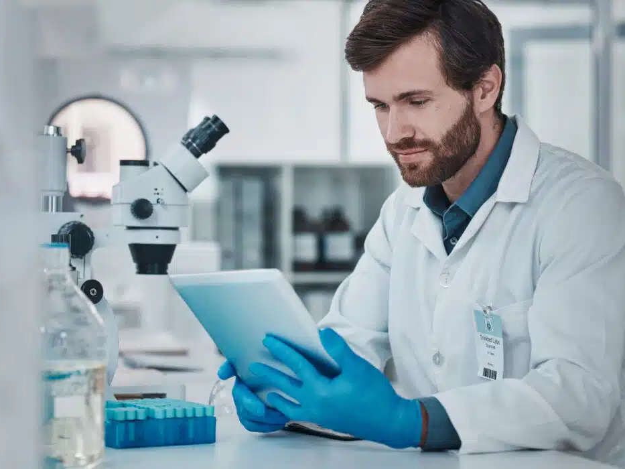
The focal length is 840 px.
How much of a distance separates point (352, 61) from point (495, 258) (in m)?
0.44

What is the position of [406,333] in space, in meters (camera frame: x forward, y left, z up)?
(1.56, -0.17, -0.19)

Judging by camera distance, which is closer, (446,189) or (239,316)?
(239,316)

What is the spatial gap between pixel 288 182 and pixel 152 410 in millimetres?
4272

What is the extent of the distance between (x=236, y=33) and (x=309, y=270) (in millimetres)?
1902

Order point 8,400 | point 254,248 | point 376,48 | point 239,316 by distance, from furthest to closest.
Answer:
point 254,248
point 376,48
point 239,316
point 8,400

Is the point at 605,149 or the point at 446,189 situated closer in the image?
the point at 446,189

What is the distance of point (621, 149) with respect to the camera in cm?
507

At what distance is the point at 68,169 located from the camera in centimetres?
138

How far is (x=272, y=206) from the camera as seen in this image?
5.53m

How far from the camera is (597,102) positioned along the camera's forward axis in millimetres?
4785

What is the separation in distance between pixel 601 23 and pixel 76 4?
3624mm

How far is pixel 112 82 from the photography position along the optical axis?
6055 mm

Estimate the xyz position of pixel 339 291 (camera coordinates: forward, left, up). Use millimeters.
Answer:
(1646, -54, -113)

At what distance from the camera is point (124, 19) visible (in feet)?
20.0

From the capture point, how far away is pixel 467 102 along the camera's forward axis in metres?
1.55

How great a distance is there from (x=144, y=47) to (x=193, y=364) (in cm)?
418

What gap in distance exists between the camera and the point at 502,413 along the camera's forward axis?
1.12 meters

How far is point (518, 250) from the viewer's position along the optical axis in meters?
1.41

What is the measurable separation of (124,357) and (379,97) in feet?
4.29

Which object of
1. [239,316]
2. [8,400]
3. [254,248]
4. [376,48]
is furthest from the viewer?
[254,248]

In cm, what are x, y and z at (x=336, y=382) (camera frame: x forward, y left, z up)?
(106, -3, -19)

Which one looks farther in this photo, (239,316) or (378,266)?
(378,266)
